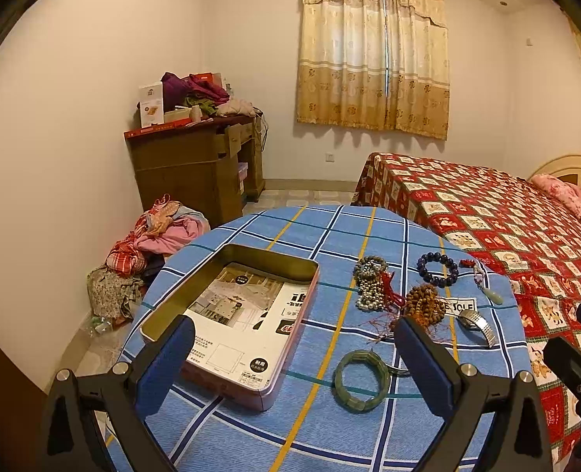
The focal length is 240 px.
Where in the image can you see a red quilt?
[505,221]

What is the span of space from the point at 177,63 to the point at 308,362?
2.098 metres

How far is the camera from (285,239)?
0.450 meters

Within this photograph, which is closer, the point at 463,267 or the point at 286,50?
the point at 463,267

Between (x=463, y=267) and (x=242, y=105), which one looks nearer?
(x=463, y=267)

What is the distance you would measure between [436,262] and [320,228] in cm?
23.9

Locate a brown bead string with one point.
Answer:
(423, 305)

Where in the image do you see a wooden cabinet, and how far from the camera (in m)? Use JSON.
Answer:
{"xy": [197, 171], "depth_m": 1.197}

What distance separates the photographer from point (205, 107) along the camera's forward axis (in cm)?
132.8

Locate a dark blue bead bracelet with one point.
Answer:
(437, 270)

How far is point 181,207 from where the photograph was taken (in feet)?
4.117

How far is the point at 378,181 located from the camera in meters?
1.189

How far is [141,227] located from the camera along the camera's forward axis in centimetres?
113.1

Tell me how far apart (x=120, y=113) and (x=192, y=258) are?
1233 mm

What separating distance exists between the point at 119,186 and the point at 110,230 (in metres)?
0.251

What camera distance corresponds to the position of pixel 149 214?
1083 mm

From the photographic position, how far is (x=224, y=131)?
1.145m

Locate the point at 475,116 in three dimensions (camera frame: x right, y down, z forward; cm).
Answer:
(188.9, -126.9, 169.8)

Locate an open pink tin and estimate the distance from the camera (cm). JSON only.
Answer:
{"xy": [244, 343], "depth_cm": 25.2}

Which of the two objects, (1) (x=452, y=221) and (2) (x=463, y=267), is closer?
(2) (x=463, y=267)

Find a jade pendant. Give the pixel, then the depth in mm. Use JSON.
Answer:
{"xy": [495, 296], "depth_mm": 270}

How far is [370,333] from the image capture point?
265 millimetres

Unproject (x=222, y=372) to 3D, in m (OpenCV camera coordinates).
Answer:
(-0.072, 0.141, 0.215)
